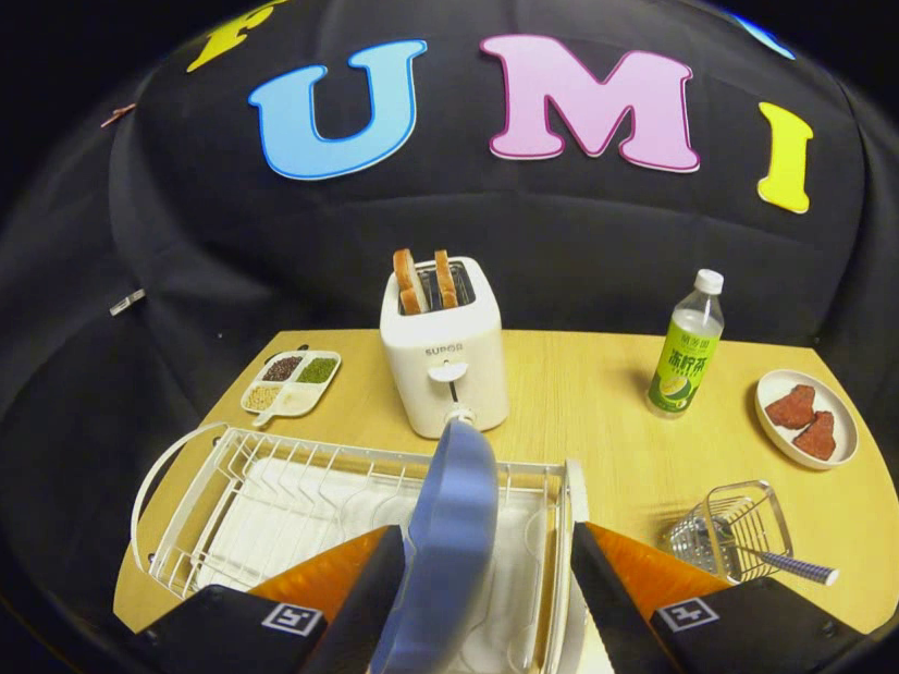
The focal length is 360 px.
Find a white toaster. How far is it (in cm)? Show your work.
Pixel: (442, 343)
Edges: (387, 357), (500, 337)
Span in the image = √((500 − 387)² + (357 − 337)²) = 115 px
Actual span ≈ 11.6 cm
Depth = focal length × actual span / span in the image = 360 × 11.6 / 115 = 36.3 cm
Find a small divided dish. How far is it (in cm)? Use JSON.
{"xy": [282, 395], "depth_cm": 48.7}
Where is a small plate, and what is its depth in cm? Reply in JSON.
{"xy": [775, 384], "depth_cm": 44.1}
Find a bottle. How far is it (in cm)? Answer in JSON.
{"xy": [698, 321], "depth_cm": 33.5}
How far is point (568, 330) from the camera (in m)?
0.67
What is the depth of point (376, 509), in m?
0.34
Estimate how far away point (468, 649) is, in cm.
22.8
